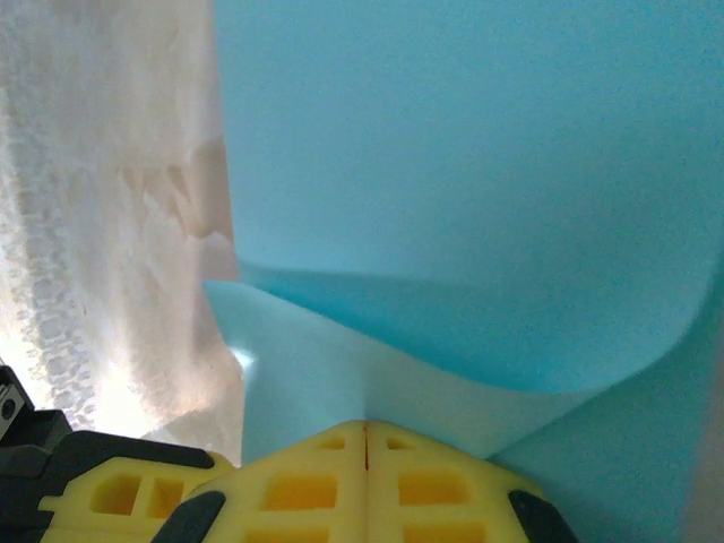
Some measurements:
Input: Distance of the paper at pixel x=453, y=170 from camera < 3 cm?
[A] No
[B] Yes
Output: [A] No
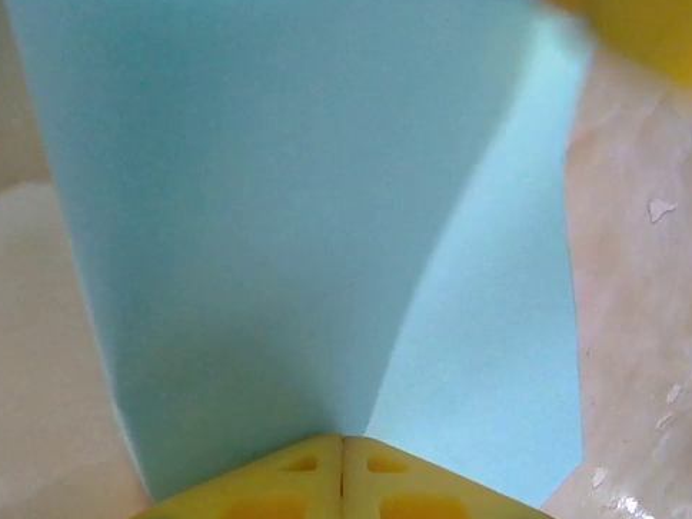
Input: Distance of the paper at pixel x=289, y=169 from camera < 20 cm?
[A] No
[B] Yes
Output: [B] Yes
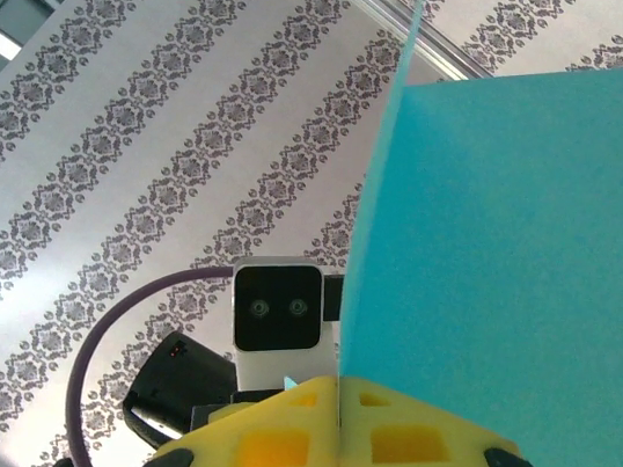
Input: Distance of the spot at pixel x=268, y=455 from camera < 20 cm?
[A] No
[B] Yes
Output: [B] Yes
